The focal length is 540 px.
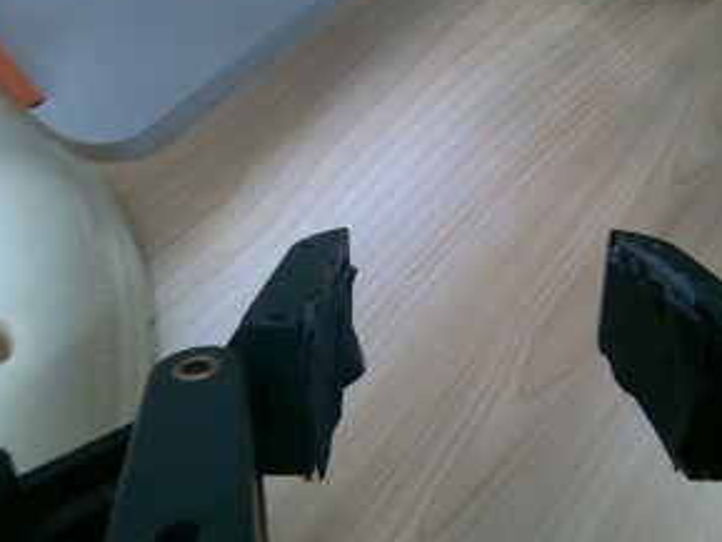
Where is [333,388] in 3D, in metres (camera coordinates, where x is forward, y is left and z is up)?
(0.089, 0.004, -0.019)

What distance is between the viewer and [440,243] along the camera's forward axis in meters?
0.21

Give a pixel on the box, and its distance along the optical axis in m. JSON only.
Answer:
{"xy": [148, 41], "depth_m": 0.213}

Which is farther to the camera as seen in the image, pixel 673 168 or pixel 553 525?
pixel 673 168

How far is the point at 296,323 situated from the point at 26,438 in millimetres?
73

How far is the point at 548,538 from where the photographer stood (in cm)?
17.3

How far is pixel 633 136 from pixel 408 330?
14.5 cm

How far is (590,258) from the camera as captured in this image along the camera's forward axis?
0.21 meters

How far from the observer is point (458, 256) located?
0.674ft

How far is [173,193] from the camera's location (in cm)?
20.2

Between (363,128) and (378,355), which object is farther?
(363,128)

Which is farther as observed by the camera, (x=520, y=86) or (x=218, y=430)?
(x=520, y=86)

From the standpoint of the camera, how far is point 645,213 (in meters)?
0.22

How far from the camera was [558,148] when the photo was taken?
0.23 m

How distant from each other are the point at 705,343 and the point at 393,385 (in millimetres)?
126

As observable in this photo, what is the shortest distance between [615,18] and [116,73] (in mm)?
235

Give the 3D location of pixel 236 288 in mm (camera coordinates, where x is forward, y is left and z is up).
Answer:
(192, 42, -6)

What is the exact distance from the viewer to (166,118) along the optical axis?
7.96 inches
